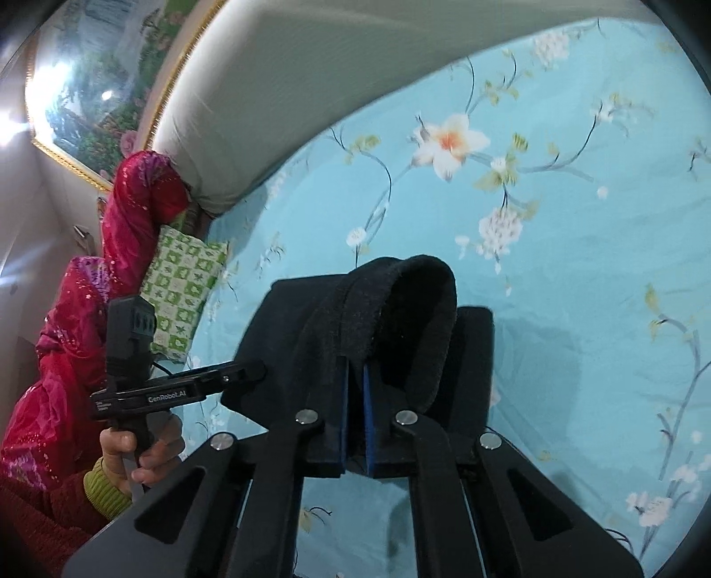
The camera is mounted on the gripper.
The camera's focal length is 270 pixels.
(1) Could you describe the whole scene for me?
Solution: A dark, soft piece of fabric sits on a light blue sheet printed with flowers and branches, with black gripper jaws reaching toward it from the bottom. On the left, a hand holds another black gripper device near shiny red-pink fabric and a green patterned cushion. A framed painting hangs on the wall in the upper left.
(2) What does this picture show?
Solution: It shows black grippers around a dark piece of cloth on a blue floral sheet, with one of the devices held by a person's hand on the left.
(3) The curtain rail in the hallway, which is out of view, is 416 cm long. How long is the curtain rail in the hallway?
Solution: The curtain rail in the hallway is 416 cm long.
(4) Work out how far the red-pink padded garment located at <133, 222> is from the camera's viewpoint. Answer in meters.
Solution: 0.537 m.
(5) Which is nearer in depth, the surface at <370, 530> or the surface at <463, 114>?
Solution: The surface at <370, 530>.
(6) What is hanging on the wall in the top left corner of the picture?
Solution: It is a painting in a gold-coloured frame.
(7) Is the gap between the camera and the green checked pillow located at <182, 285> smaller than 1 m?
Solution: Yes.
